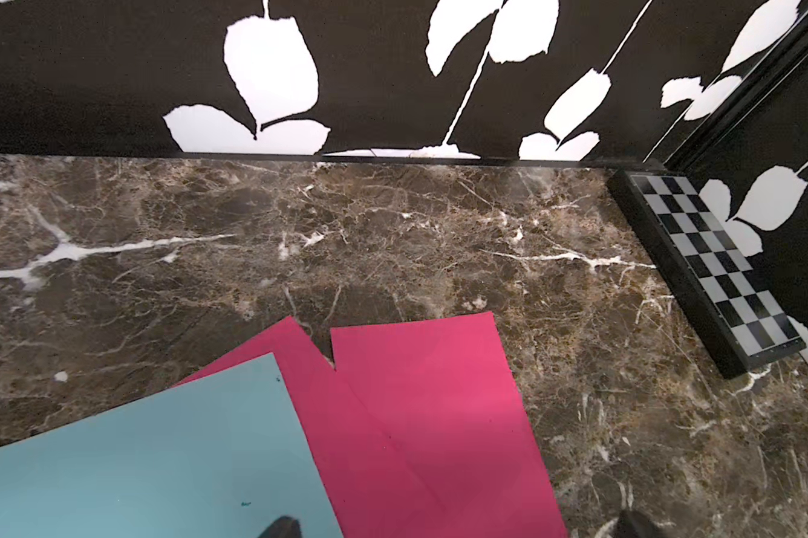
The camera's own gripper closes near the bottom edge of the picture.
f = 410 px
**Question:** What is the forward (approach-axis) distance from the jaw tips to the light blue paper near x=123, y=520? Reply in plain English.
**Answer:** In the gripper's forward direction, the gap from the tips to the light blue paper near x=123, y=520 measures 8.4 cm.

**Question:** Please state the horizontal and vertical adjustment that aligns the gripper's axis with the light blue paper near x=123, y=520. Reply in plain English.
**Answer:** In the end effector's frame, pointing the fingers straight at the light blue paper near x=123, y=520 calls for a shift of 17.9 cm left and 11.2 cm down.

